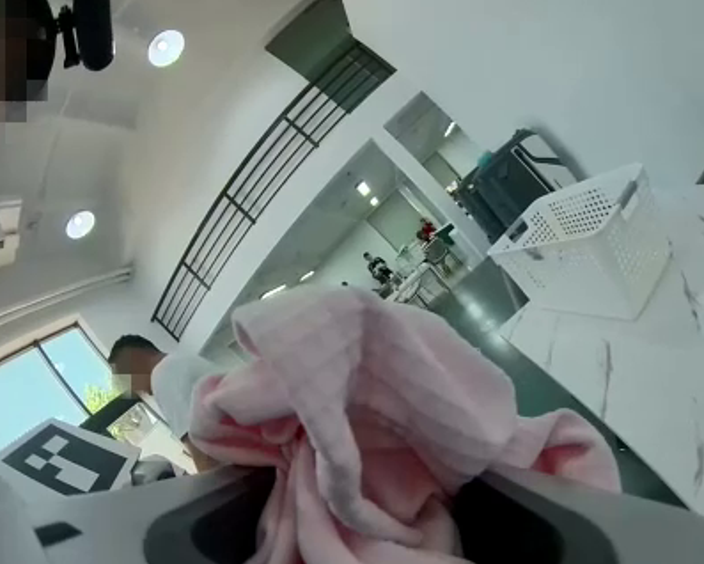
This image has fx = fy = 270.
(1) Checking: how far is the surface at 399,121 from my camera right now?
Solution: I'd say 402 cm.
(2) what is distance of the surface at 249,291 to the camera
Solution: Around 516 cm.
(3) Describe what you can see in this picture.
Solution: A gripper holds a crumpled pink cloth in a bright room, with a white perforated basket on a marble-patterned surface to the right and people in the background.
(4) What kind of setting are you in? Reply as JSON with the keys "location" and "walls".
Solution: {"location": "indoor room", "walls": "white"}
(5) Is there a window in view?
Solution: Yes, on the left.
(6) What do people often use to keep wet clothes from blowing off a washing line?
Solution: Clothes pegs.
(7) The white basket at pixel 582,226 is how far from the camera?
Solution: It's 57 cm away.
